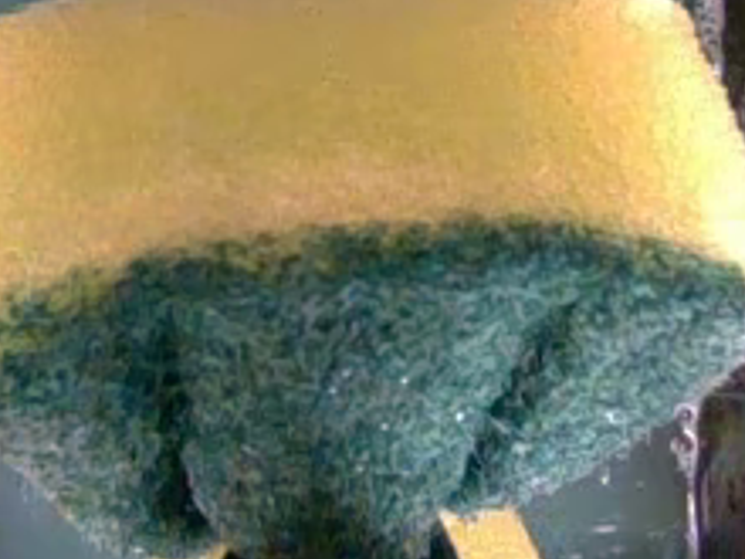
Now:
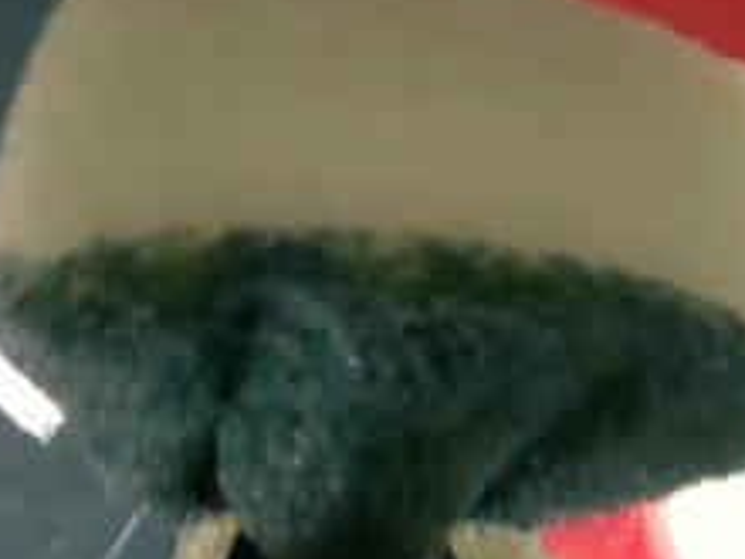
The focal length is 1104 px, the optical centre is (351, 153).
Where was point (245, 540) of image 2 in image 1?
on the gripper
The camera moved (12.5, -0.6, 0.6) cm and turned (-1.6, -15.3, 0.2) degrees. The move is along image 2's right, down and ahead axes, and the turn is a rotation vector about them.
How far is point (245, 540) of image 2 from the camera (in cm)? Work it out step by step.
Same point in image 1: it moves with the camera, so can't triangulate
Depth ≈ 8.1 cm
